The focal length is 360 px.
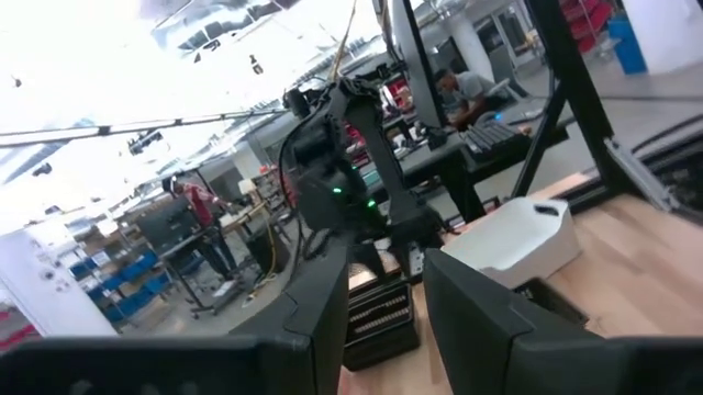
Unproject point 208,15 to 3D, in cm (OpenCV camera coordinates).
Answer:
(-162.1, -204.7, 389.4)

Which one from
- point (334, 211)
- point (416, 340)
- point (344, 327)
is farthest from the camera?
point (416, 340)

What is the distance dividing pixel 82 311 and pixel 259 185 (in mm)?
2653

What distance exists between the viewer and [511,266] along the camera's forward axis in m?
0.524

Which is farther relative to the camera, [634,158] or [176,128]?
[176,128]

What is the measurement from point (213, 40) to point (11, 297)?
12.012 ft

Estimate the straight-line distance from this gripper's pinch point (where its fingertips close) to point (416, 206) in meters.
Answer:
0.605

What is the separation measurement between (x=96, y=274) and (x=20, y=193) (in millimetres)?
1269

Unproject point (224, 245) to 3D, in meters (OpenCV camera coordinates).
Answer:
(-1.720, 0.584, 4.688)

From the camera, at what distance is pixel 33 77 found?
333.1 centimetres

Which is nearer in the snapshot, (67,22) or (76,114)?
(67,22)

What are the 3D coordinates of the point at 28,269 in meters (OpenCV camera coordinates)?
(-3.783, 0.792, 4.073)

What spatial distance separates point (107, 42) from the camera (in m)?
3.477

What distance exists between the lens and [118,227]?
181.31 inches

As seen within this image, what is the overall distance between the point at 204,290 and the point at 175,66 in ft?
9.283

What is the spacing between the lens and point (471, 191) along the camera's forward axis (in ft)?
3.678

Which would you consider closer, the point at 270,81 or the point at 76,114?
the point at 76,114

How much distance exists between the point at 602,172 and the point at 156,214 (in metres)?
4.823

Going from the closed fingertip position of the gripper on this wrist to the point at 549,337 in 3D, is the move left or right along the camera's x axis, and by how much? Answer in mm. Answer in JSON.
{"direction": "right", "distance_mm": 21}

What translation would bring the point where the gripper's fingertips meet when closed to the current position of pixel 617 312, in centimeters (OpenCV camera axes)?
(31.1, 11.7, 32.0)

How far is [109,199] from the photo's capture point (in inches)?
180.10

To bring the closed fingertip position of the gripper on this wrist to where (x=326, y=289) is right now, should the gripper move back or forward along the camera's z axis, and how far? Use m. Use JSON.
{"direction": "back", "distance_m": 0.033}

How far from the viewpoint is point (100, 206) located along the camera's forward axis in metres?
4.539

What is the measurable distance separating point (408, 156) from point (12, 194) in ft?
16.717

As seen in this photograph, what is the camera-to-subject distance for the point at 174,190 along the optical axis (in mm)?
4787

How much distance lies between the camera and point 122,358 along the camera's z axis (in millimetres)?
35

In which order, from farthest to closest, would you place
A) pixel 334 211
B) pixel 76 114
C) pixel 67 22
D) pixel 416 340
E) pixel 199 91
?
pixel 199 91 → pixel 76 114 → pixel 67 22 → pixel 416 340 → pixel 334 211
